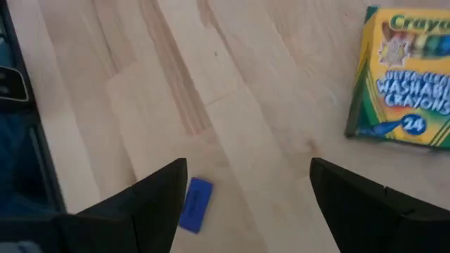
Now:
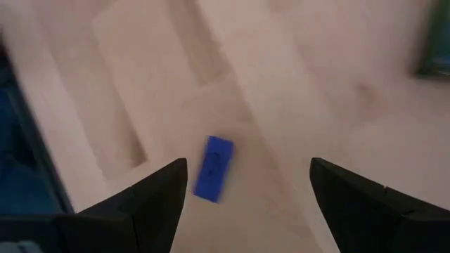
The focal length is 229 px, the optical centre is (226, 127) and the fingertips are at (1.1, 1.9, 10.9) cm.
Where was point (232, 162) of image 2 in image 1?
[212, 200]
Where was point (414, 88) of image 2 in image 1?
[346, 146]
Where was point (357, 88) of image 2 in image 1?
[306, 144]
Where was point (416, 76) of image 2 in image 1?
[346, 137]
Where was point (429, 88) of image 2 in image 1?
[356, 146]
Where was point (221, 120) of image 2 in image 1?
[202, 165]
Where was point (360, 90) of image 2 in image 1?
[308, 145]
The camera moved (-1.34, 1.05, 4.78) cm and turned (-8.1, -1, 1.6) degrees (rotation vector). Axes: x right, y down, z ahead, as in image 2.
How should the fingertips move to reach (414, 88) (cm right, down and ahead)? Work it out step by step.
Same point in image 1: (346, 146)
Lens distortion: small
Without the rotation = (346, 146) rotated by (8.1, 1, -1.6) degrees = (351, 110)
Disparity in x = 351 − 414 = -63 px
Pixels from centre = 351 − 226 = 125 px
Depth = (focal length × move right − pixels from centre × move ahead) ÷ disparity = (229 × (-1.34) − 125 × 4.78) ÷ (-63) = (-306.86 − 597.5) ÷ (-63) = -904.36 ÷ (-63) = 14.4 cm
Right of the camera ≈ 12.0 cm
Down from the camera ≈ -2.5 cm
From the fingertips = (right, down, depth) − fingertips = (12.0, -2.5, 14.4) − (1.1, 1.9, 10.9) = (10.9, -4.4, 3.5) cm
Is that point where the fingertips would close? no
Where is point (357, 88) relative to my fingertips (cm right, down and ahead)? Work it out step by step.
Same point in image 1: (306, 144)
Lens distortion: small
Without the rotation = (306, 144) rotated by (8.1, 1, -1.6) degrees = (311, 109)
Disparity in x = 311 − 357 = -46 px
Pixels from centre = 311 − 226 = 85 px
Depth = (focal length × move right − pixels from centre × move ahead) ÷ disparity = (229 × (-1.34) − 85 × 4.78) ÷ (-46) = (-306.86 − 406.3) ÷ (-46) = -713.16 ÷ (-46) = 15.5 cm
Right of the camera = (x − centre x) × depth ÷ focal length = (357 − 226) × 15.5 ÷ 229 = 8.9 cm
Down from the camera = (y − centre y) × depth ÷ focal length = (88 − 127) × 15.5 ÷ 229 = -2.6 cm
From the fingertips = (right, down, depth) − fingertips = (8.9, -2.6, 15.5) − (1.1, 1.9, 10.9) = (7.8, -4.5, 4.6) cm
Is that point where the fingertips would close? no
